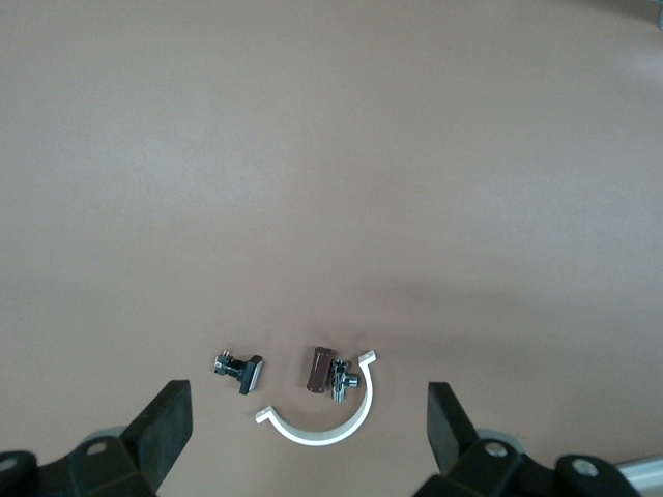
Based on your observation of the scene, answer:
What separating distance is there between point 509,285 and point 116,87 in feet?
2.095

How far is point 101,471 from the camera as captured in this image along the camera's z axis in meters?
0.095

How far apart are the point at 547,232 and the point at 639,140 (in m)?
0.196

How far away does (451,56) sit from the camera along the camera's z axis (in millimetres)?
577

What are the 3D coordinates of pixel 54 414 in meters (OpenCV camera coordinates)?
(-0.417, 0.241, 0.591)

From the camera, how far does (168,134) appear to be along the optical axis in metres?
0.567

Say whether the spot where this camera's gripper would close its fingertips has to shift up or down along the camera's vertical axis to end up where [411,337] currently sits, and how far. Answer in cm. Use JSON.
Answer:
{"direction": "down", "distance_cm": 6.5}

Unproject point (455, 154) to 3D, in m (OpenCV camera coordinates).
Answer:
(0.177, -0.144, 0.589)

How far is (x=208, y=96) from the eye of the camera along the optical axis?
566 millimetres

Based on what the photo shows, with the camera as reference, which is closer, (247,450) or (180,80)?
(180,80)

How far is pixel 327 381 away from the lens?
1.975ft

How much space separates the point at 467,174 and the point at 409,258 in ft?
0.494

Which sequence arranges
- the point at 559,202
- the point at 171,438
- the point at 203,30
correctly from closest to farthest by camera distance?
the point at 171,438 < the point at 203,30 < the point at 559,202

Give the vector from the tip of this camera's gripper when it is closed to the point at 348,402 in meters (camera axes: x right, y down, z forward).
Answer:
(0.031, 0.165, 0.445)

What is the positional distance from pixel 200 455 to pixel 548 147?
0.700 meters

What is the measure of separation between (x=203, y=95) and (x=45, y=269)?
33.9 cm

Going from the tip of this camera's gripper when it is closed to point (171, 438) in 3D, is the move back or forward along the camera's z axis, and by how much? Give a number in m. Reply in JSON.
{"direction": "back", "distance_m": 0.032}

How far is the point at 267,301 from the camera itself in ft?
1.946

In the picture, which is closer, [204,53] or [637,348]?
[204,53]

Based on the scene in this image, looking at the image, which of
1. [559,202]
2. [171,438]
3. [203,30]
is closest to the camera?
[171,438]

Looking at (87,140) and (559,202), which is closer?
(87,140)

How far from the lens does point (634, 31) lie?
0.588 m

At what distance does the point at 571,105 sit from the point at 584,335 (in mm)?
352

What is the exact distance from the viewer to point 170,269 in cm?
58.3

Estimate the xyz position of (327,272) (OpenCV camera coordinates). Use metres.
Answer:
(-0.010, 0.029, 0.594)

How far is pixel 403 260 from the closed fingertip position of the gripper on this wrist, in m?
0.450

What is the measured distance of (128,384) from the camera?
59.3 centimetres
